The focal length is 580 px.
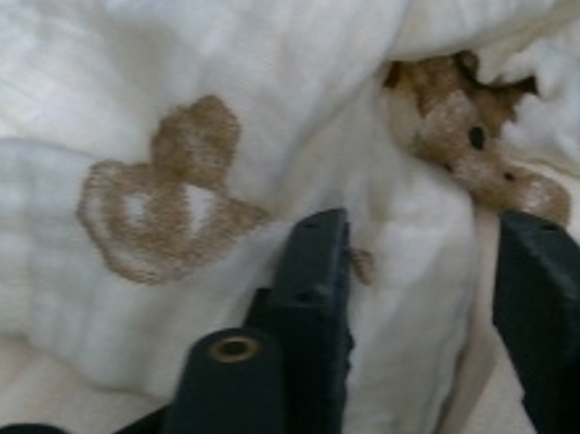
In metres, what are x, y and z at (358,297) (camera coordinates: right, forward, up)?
(0.013, 0.102, -0.014)

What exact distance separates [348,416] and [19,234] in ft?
0.247

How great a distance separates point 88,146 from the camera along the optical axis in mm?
132

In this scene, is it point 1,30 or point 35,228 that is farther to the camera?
point 1,30

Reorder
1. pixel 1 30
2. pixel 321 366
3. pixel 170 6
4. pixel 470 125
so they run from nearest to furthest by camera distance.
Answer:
pixel 321 366 → pixel 170 6 → pixel 470 125 → pixel 1 30

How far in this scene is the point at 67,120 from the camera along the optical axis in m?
0.136

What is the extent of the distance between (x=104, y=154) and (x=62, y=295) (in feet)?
0.105

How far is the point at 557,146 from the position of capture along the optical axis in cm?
11.0

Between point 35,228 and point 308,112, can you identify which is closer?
point 308,112

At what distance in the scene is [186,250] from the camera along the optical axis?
95 mm

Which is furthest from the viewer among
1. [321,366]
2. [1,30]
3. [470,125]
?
[1,30]

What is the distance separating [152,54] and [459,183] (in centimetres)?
6.0

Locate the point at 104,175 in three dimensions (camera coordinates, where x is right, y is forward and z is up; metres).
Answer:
(-0.028, 0.095, 0.006)

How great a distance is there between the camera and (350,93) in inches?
3.85

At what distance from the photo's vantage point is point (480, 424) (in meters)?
0.103

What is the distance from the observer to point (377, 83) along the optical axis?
0.108 m

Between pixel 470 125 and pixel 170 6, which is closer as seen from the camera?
pixel 170 6

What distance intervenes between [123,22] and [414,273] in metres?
0.068

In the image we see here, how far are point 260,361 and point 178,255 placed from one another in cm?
3.4

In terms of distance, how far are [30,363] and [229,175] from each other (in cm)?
5.8

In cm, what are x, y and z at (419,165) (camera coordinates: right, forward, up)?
(2.4, 10.3, 0.9)

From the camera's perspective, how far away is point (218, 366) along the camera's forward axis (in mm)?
67

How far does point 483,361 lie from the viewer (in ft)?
0.354
